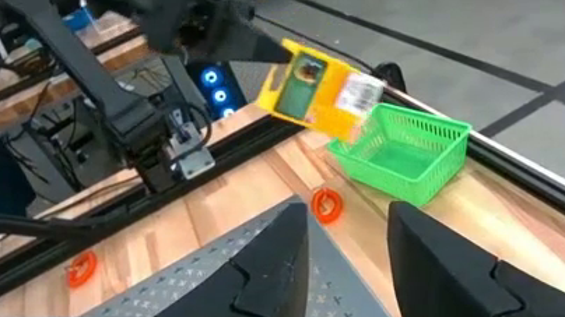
Can you tell how much farther the camera is from the spot at <42, 81> than from the spot at <409, 197>, in cm? Roughly is fine. Answer: about 112cm
Can you tell how much farther the camera is from the spot at <87, 148> than from the spot at <467, 303>, in cm? Roughly is fine. Answer: about 296cm
Can you tell how much farther the camera is from the spot at <83, 141> than from the spot at <134, 235>, in cm? Roughly is fine. Answer: about 243cm
Can you measure the spot at <83, 141> to the spot at <540, 11>, in cm? Roughly is fine. Answer: about 298cm
What's the camera depth reading for the spot at <540, 11>, in cm? Roughly is fine. Answer: about 250cm
